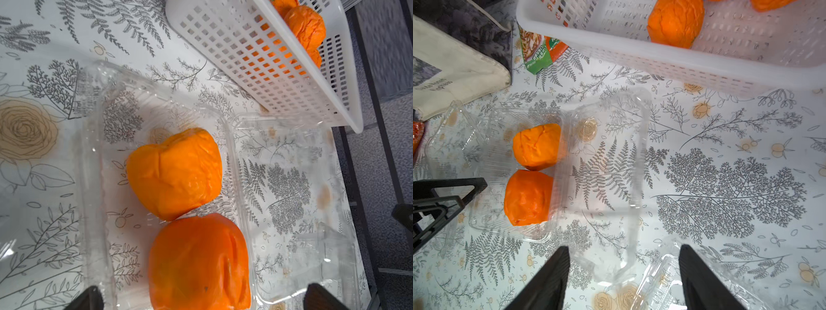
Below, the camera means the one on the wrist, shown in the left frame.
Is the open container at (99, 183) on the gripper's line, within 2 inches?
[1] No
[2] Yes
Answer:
1
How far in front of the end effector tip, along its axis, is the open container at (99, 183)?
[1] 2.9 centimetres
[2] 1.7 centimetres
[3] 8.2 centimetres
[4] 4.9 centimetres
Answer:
3
